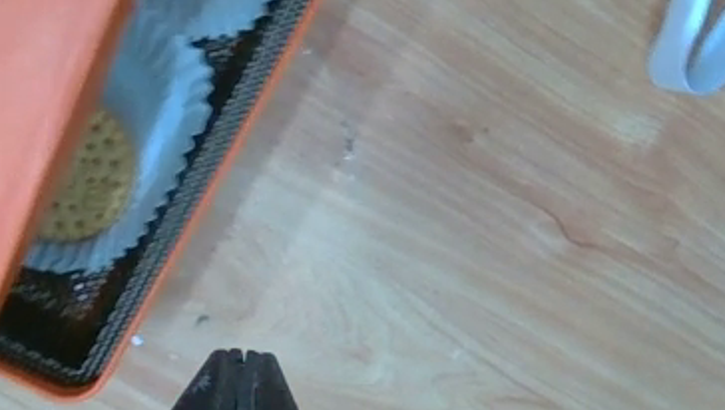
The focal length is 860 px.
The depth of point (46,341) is two hundred seventy-three millimetres.
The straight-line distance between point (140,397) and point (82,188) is eighty-four millimetres.
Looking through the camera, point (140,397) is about three hundred nine millimetres away.
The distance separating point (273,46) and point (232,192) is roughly sixty-four millimetres.
